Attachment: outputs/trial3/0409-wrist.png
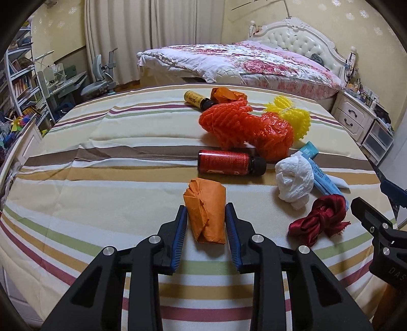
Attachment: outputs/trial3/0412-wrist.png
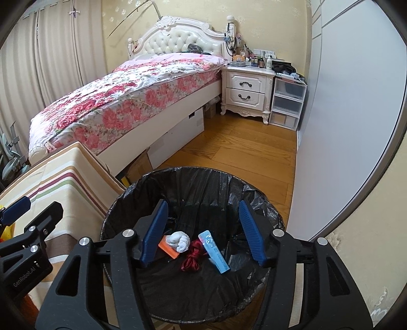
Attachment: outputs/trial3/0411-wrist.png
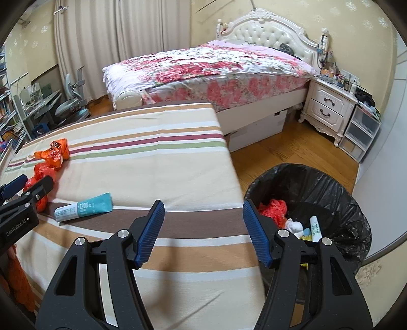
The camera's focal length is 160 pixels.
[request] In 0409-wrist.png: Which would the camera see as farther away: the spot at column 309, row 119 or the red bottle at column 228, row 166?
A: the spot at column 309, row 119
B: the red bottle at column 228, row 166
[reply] A
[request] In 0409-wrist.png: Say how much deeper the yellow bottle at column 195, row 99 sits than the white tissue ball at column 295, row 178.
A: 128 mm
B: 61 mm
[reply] A
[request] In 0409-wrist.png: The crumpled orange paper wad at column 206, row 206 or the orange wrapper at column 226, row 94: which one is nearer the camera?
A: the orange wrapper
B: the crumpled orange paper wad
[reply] B
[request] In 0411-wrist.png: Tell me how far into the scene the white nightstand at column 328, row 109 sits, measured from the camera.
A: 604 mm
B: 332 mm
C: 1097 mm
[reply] C
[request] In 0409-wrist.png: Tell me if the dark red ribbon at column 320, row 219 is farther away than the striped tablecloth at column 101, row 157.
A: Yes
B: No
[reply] B
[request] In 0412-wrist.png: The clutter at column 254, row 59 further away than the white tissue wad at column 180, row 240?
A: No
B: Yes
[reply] B
